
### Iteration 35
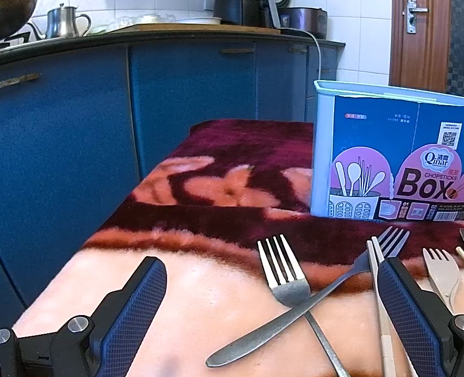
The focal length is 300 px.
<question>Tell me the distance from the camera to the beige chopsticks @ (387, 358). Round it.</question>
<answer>approximately 5 inches</answer>
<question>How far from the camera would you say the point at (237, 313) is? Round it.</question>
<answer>approximately 7 inches</answer>
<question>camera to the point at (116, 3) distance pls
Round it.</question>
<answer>approximately 38 inches</answer>
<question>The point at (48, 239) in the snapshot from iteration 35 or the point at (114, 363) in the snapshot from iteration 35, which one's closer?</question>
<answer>the point at (114, 363) in the snapshot from iteration 35</answer>

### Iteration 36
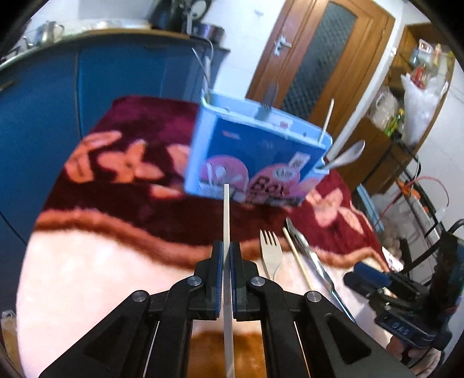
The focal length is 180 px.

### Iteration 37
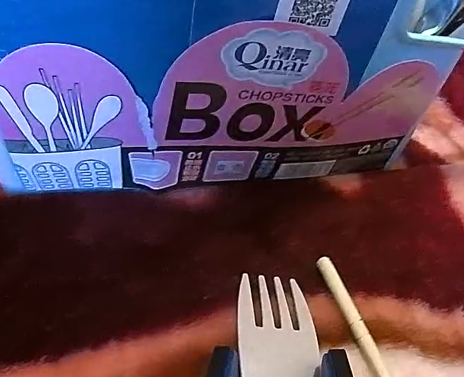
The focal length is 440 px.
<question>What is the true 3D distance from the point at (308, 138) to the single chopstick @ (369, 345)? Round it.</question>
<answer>approximately 3 inches</answer>

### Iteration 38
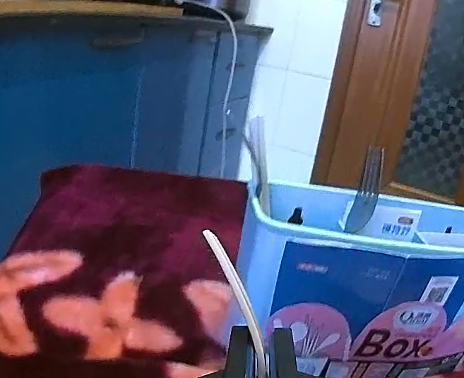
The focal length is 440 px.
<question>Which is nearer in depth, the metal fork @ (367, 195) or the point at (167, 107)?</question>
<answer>the metal fork @ (367, 195)</answer>
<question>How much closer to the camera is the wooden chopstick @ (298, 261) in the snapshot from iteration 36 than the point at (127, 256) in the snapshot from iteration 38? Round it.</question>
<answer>7 inches</answer>
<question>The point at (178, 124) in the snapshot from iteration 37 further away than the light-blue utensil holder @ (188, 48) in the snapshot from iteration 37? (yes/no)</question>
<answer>yes</answer>
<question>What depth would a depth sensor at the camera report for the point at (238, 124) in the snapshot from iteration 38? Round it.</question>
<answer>approximately 64 inches</answer>
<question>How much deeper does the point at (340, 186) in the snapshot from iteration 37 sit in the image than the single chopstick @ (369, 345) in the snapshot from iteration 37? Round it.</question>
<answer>approximately 2 inches</answer>
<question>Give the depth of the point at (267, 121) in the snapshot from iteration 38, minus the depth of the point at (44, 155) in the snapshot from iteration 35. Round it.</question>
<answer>46 inches</answer>
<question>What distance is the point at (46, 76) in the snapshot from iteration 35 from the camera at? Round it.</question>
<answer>approximately 18 inches</answer>
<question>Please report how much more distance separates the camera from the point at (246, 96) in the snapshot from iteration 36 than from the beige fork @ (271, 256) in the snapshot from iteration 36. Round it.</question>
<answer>approximately 44 inches</answer>
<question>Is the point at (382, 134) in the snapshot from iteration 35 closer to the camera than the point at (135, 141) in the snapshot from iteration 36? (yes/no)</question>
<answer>yes</answer>
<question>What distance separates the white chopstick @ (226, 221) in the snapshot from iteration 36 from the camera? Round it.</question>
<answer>approximately 6 inches</answer>
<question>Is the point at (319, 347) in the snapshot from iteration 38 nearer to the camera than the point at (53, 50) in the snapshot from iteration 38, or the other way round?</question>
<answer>the point at (319, 347) in the snapshot from iteration 38</answer>
